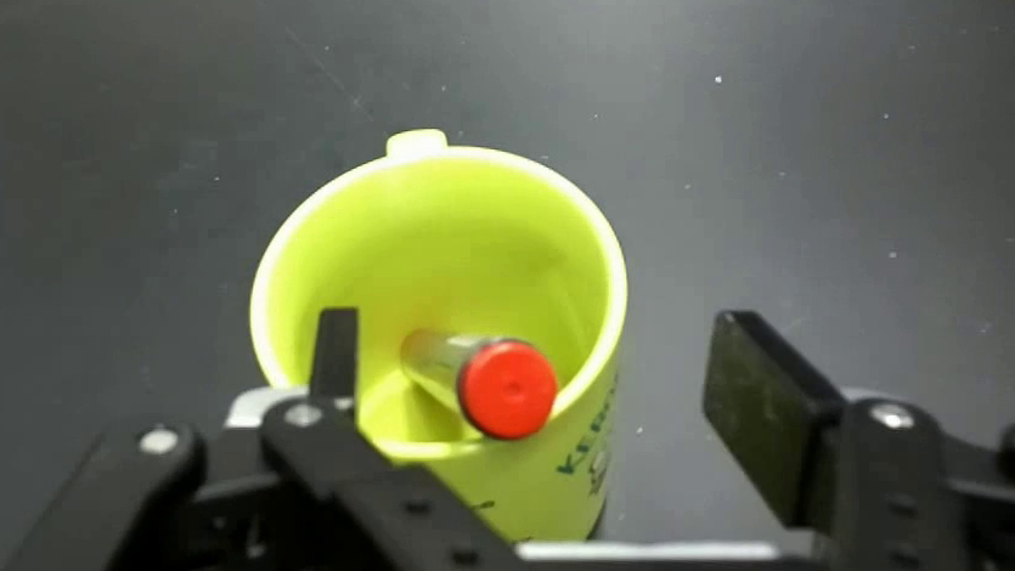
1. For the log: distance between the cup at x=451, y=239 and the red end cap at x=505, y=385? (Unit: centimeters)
About 8 centimeters
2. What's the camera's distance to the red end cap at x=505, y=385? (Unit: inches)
About 7 inches
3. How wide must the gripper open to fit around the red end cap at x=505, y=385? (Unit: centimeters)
About 2 centimeters
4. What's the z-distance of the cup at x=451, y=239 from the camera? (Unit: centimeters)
About 25 centimeters
